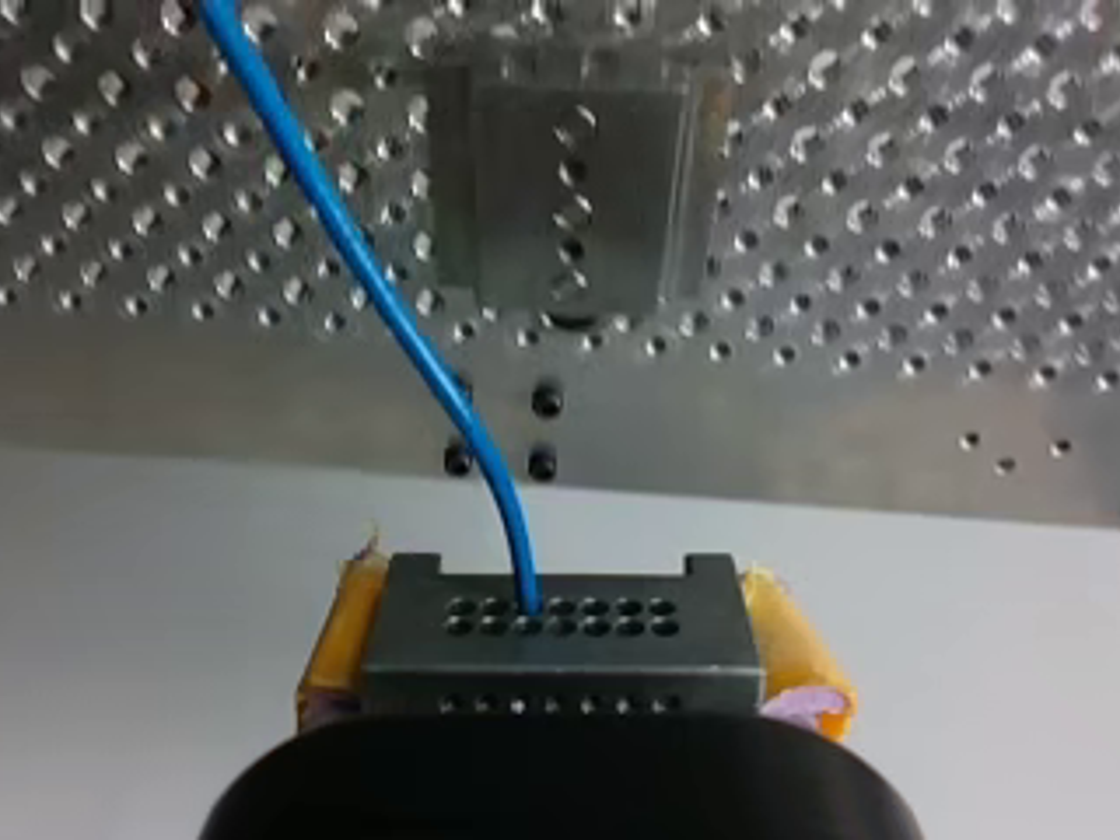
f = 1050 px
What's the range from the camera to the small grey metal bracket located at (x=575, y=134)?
0.15 m

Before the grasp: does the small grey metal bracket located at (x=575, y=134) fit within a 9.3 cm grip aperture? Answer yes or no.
yes

